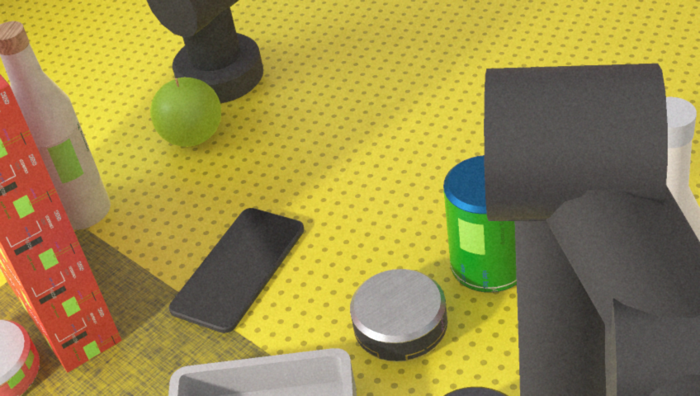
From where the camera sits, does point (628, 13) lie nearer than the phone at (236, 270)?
No
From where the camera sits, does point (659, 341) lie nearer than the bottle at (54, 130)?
Yes
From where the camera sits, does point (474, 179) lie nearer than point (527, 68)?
No
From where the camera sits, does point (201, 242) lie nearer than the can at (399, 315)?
No
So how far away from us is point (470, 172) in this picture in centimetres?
Around 91.7 cm
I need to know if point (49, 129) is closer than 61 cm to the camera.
No
